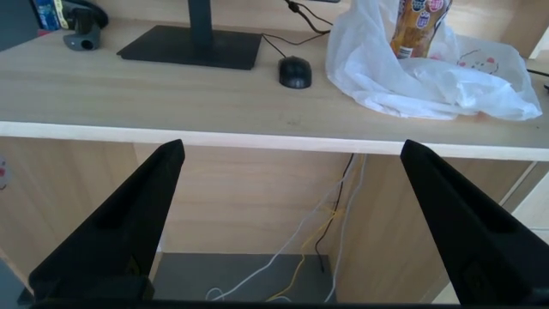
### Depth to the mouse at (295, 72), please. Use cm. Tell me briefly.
The camera sees the mouse at (295, 72) at a depth of 41 centimeters.

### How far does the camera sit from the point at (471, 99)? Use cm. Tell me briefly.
Seen from the camera, the point at (471, 99) lies at a depth of 32 centimeters.

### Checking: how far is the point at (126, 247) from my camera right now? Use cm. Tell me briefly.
The camera sees the point at (126, 247) at a depth of 8 centimeters.

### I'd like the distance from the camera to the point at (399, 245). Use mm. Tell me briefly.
The distance from the camera to the point at (399, 245) is 665 millimeters.

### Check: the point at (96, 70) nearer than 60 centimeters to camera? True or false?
True.

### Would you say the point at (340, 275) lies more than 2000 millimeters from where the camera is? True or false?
False.

